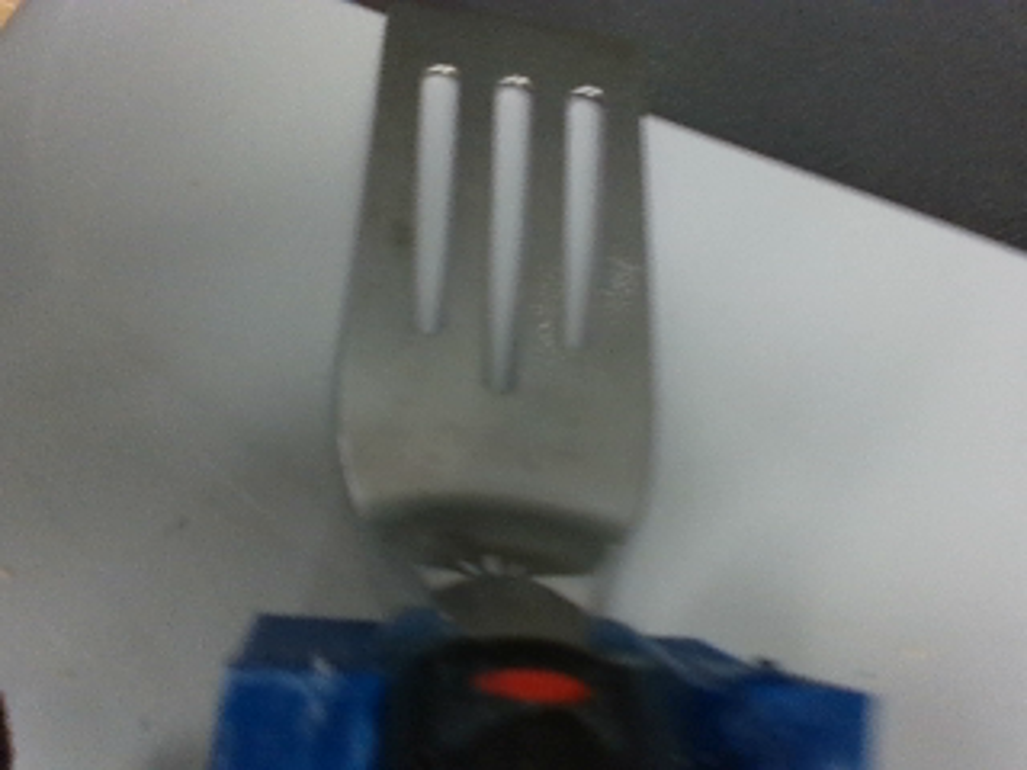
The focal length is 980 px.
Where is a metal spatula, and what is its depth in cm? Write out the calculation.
Pixel: (492, 441)
Edges: (351, 290), (646, 290)
Span in pixels = 646 - 351 = 295 px
Actual span ≈ 4.2 cm
Depth = focal length * actual span / span in pixels = 980 * 4.2 / 295 = 14.0 cm
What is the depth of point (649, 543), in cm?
13.0
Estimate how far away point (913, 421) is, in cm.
14.8
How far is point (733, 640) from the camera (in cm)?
12.7
